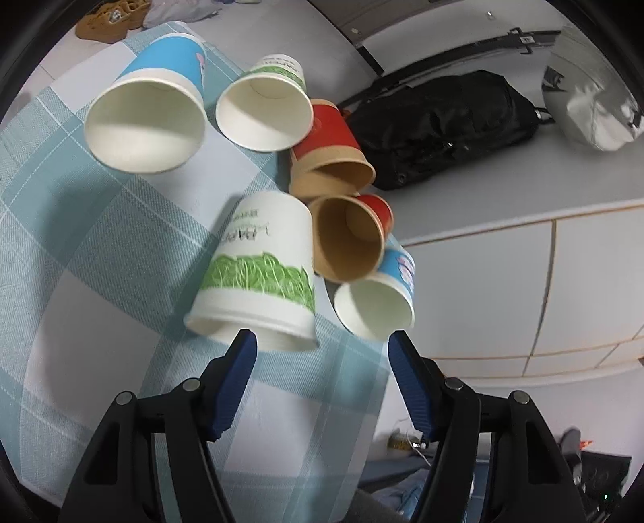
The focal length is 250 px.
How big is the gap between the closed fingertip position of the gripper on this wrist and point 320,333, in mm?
80

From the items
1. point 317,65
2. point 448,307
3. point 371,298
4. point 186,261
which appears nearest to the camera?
point 186,261

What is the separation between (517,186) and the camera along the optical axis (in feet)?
1.02

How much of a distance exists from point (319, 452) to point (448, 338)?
732 mm

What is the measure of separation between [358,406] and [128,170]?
0.28 m

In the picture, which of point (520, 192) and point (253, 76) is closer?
point (253, 76)

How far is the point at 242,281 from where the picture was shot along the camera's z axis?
103 millimetres

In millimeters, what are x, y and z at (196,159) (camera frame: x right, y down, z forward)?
(-86, -80, 144)

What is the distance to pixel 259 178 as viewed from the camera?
0.18 metres

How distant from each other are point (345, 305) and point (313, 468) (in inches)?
6.33

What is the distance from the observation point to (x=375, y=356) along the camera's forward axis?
263mm

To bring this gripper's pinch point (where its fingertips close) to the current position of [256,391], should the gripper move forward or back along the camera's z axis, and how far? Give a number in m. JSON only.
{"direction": "forward", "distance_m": 0.025}

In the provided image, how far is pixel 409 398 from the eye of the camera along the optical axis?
8.3 centimetres

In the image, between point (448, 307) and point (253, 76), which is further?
point (448, 307)

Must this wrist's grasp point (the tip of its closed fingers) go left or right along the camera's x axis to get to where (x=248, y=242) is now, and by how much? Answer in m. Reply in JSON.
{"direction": "left", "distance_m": 0.034}

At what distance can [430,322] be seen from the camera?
0.69 m

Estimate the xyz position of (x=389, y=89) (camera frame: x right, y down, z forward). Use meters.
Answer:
(0.364, -0.988, 1.021)

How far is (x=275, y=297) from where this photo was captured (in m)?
0.10

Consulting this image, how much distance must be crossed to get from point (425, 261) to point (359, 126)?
323 mm

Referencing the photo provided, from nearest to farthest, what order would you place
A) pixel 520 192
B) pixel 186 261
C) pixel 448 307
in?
pixel 186 261 → pixel 520 192 → pixel 448 307

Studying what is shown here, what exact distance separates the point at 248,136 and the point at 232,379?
0.579ft

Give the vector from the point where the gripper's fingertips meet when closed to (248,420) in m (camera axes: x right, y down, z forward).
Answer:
(-0.050, 0.067, 0.016)

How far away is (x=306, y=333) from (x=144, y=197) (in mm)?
123

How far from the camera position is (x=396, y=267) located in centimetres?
21.4

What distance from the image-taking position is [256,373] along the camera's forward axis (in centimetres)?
15.9

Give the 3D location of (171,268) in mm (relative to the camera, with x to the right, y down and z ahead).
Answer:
(-88, -4, 127)

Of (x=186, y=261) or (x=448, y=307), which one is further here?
(x=448, y=307)
